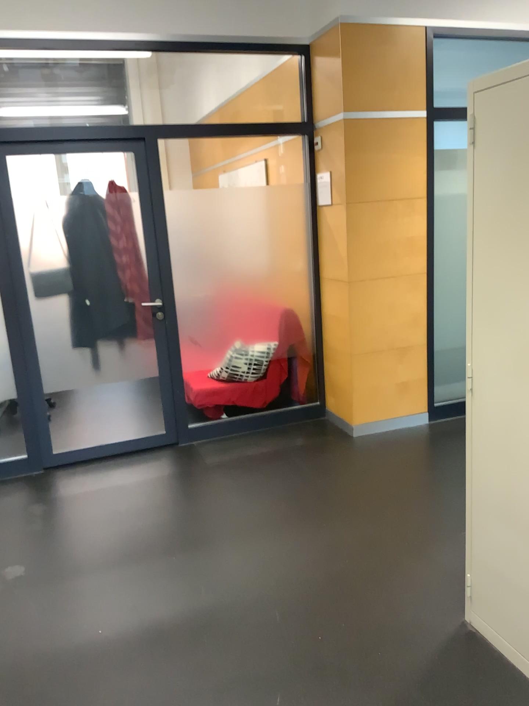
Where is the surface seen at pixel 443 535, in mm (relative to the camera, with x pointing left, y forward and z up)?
(-855, 2795, -899)

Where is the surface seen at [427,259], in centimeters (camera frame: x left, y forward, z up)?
(-115, 412, 60)

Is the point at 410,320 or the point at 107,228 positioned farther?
the point at 410,320

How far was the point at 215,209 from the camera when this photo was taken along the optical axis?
4.01 m

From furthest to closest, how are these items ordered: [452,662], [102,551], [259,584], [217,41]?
[217,41], [102,551], [259,584], [452,662]

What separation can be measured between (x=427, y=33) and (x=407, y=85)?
40 cm

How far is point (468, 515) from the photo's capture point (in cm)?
208

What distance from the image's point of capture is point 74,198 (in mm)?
3697

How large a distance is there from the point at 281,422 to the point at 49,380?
1666 millimetres

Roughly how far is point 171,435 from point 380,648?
235cm

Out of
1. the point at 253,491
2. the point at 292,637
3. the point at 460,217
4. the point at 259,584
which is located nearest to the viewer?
the point at 292,637

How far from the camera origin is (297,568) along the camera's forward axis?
2.61 meters

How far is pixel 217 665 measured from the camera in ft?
6.86

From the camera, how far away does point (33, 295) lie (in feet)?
12.1

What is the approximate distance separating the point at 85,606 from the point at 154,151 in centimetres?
270

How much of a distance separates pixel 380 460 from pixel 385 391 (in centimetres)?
61

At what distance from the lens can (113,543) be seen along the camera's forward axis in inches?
115

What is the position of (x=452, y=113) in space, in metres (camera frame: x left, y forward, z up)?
(-1.26, 3.94, 1.55)

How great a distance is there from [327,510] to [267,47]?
299cm

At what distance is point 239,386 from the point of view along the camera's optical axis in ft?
14.1

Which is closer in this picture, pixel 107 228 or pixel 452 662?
pixel 452 662

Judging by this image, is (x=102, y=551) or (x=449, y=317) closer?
(x=102, y=551)

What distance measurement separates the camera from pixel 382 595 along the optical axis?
238 cm
